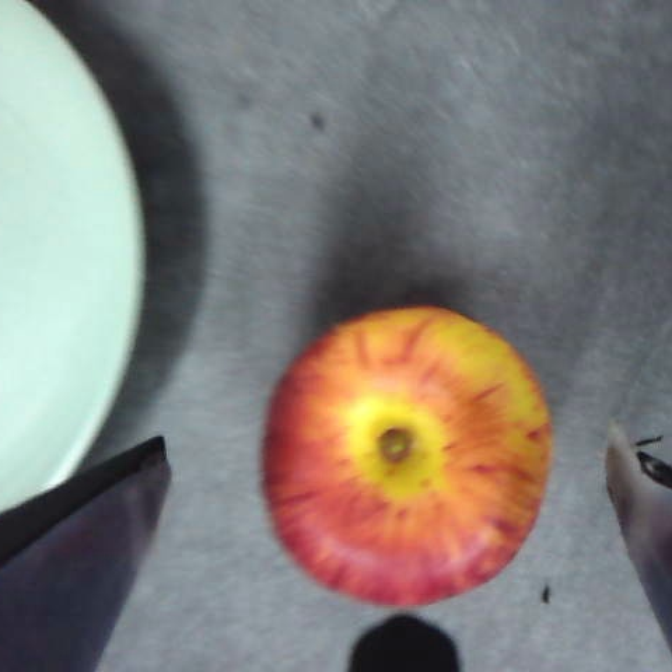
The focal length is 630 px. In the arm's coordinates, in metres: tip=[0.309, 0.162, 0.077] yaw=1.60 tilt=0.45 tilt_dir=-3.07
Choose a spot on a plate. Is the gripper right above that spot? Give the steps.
Plate: pixel (39, 216)
Going straight down, the gripper lands at: (394, 453)
Gap right in the picture ≈ -0.109 m
Gap up in the picture ≈ 0.065 m
Picture right, in the arm's axes = (cos(yaw), sin(yaw)) = (cos(1.60), sin(1.60)) = (-0.029, 1.000)
Picture up, in the arm's axes = (-sin(yaw), cos(yaw)) = (-1.000, -0.029)
Move = gap right × picture right + gap up × picture up = -0.109 × (-0.029, 1.000) + 0.065 × (-1.000, -0.029) = (-0.062, -0.111) m
Goal = tip + move = (0.309, 0.162) + (-0.062, -0.111) = (0.247, 0.051) m
Distance to move = √((-0.062)² + (-0.111)²) = 0.127 m
Lined up (within 0.02 m)? 0.127 ≥ 0.02, so no
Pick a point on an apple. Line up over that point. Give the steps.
Apple: pixel (406, 451)
Going straight down, the gripper lands at: (394, 453)
Gap right in the picture ≈ 0.003 m
Gap up in the picture ≈ 0.001 m
Picture right, in the arm's axes = (cos(yaw), sin(yaw)) = (cos(1.60), sin(1.60)) = (-0.029, 1.000)
Picture up, in the arm's axes = (-sin(yaw), cos(yaw)) = (-1.000, -0.029)
Move = gap right × picture right + gap up × picture up = 0.003 × (-0.029, 1.000) + 0.001 × (-1.000, -0.029) = (-0.001, 0.003) m
Goal = tip + move = (0.309, 0.162) + (-0.001, 0.003) = (0.308, 0.165) m
Distance to move = √((-0.001)² + 0.003²) = 0.003 m
Already lined up (within 0.02 m)? 0.003 < 0.02, so yes
